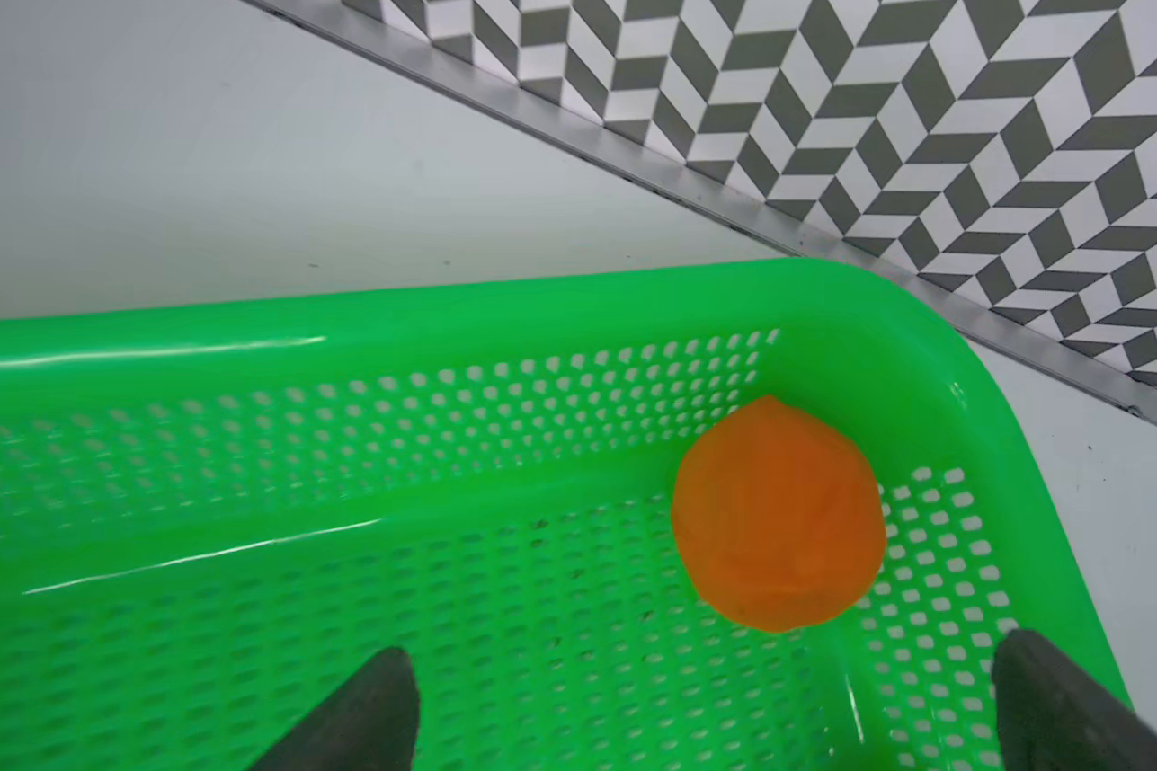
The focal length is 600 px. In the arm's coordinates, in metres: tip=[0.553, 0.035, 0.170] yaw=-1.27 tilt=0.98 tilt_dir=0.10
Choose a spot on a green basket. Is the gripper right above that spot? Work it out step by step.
Green basket: at (320, 324)
Where the gripper would land: (545, 664)
Offset right in the picture: about -0.073 m
Offset up in the picture: about 0.068 m
Picture right, in the arm's axes = (cos(yaw), sin(yaw)) = (cos(-1.27), sin(-1.27)) = (0.296, -0.955)
Picture up, in the arm's axes = (-sin(yaw), cos(yaw)) = (0.955, 0.296)
Move = offset right * picture right + offset up * picture up = -0.073 * (0.296, -0.955) + 0.068 * (0.955, 0.296) = (0.043, 0.090) m
New position = tip + move = (0.553, 0.035) + (0.043, 0.090) = (0.596, 0.125) m
Distance to move = sqrt(0.043^2 + 0.090^2) = 0.100 m
Lined up (within 0.02 m)? 0.100 >= 0.02, so no
